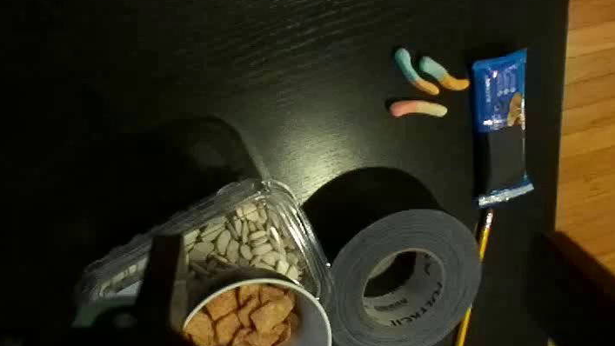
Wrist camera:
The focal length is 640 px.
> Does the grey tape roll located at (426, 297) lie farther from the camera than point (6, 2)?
Yes
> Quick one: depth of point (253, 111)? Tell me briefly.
The camera is 20.5 inches from point (253, 111).
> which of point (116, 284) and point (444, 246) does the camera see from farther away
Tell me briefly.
I think point (444, 246).
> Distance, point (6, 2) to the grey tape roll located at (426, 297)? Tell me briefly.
Roughly 17.1 inches.
